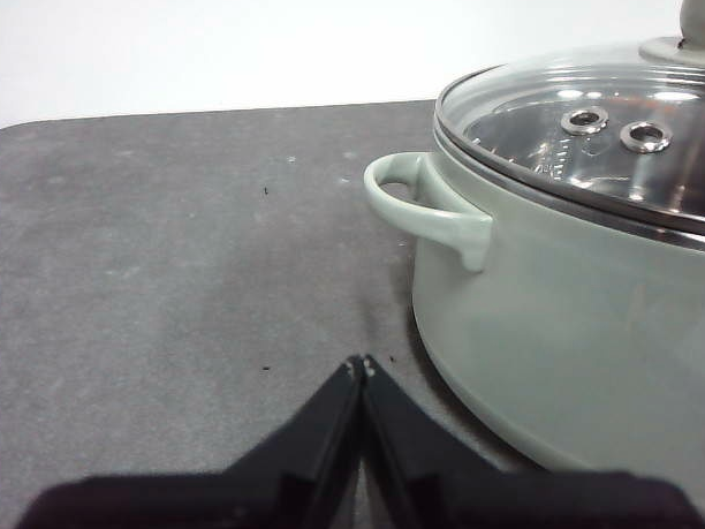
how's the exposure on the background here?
The background is very bright and looks washed out to nearly plain white.
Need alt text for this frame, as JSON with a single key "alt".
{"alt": "Pale green pot with a glass lid on a grey surface, seen from above a dark gripper"}
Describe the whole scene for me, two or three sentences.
A pale green pot with a side handle and a clear lid sits on the right side of a grey tabletop, partly cut off by the frame. The rest of the surface is mostly empty apart from a few small dark specks, with a plain white background behind it. Dark gripper fingers come in from the bottom edge.
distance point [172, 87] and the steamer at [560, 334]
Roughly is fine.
about 67 centimetres
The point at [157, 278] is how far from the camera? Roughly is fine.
about 38 centimetres
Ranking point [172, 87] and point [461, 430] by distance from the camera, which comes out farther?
point [172, 87]
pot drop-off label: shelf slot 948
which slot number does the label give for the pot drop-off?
The label gives shelf slot 948.
